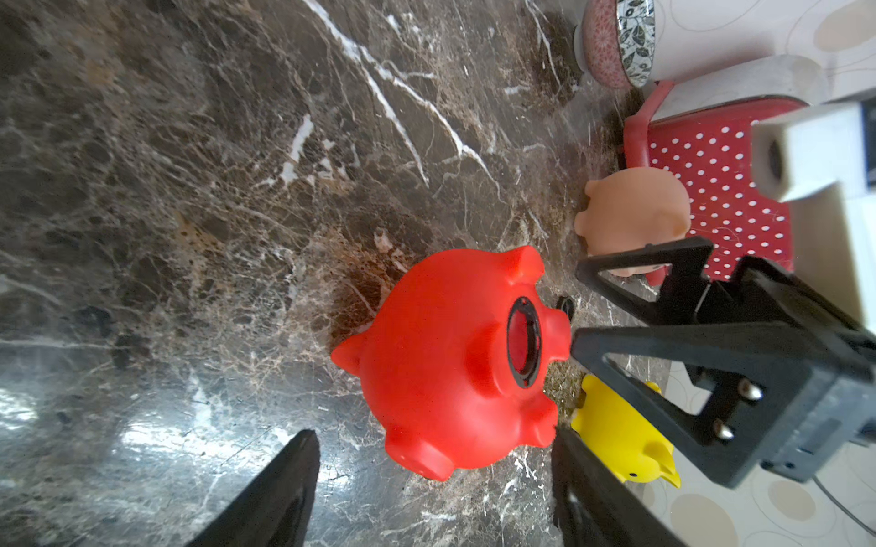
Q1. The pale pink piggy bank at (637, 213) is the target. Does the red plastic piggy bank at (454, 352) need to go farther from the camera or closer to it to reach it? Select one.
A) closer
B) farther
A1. B) farther

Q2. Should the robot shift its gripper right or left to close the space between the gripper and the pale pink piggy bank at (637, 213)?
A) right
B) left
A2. A) right

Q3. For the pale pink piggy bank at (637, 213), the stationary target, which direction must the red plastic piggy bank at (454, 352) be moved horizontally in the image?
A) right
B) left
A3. A) right

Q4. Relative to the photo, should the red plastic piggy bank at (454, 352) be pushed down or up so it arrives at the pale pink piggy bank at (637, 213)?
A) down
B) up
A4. B) up

